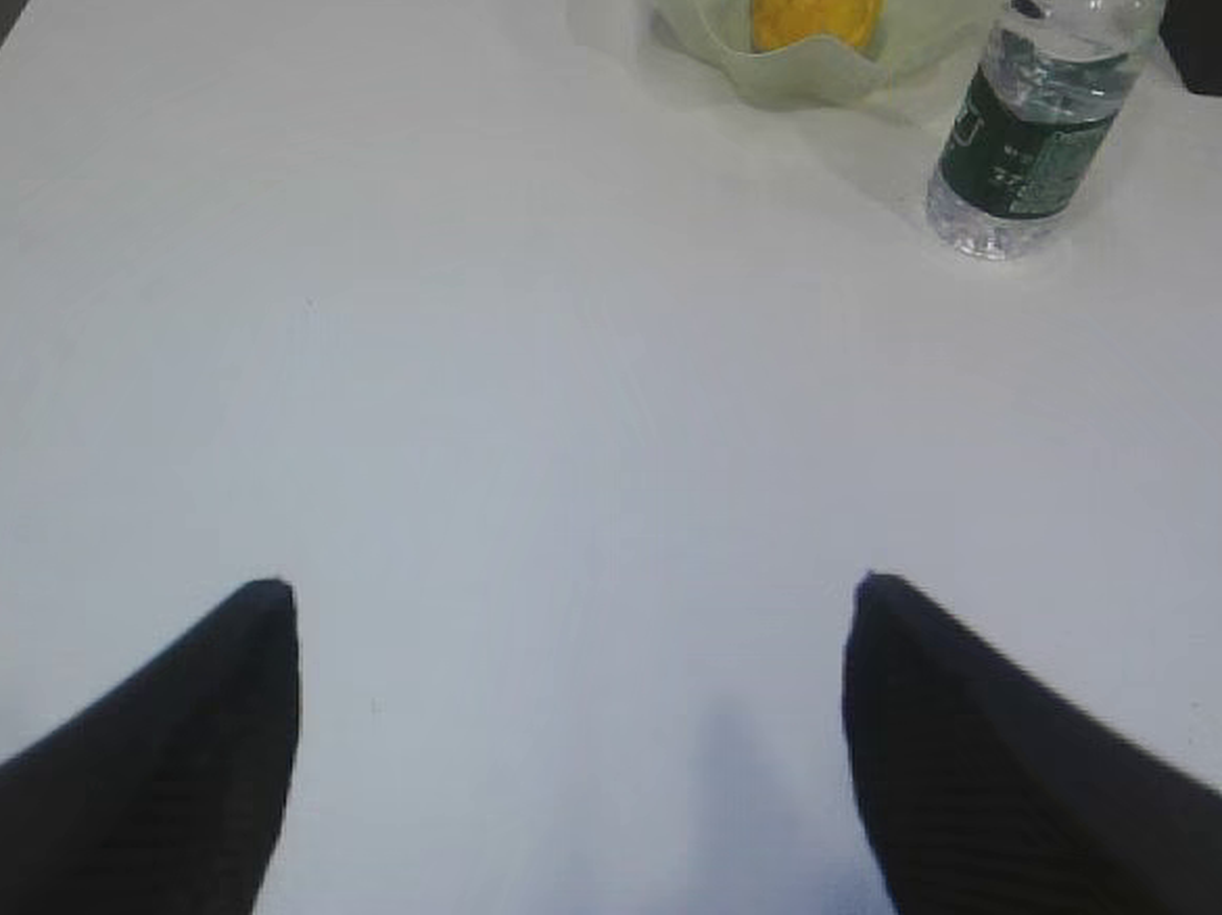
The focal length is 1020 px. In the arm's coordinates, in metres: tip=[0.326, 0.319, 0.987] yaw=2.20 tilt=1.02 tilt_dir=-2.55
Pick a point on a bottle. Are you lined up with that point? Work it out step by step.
Bottle: at (1070, 38)
Spot straight below the gripper: below the picture
Offset right in the picture ≈ 0.199 m
Offset up in the picture ≈ 0.298 m
Picture right, in the arm's axes = (cos(yaw), sin(yaw)) = (cos(2.20), sin(2.20)) = (-0.589, 0.808)
Picture up, in the arm's axes = (-sin(yaw), cos(yaw)) = (-0.808, -0.589)
Move = offset right × picture right + offset up × picture up = 0.199 × (-0.589, 0.808) + 0.298 × (-0.808, -0.589) = (-0.358, -0.015) m
New position = tip + move = (0.326, 0.319) + (-0.358, -0.015) = (-0.032, 0.304) m
Distance to move = √((-0.358)² + (-0.015)²) = 0.358 m
Lined up (within 0.02 m)? 0.358 ≥ 0.02, so no
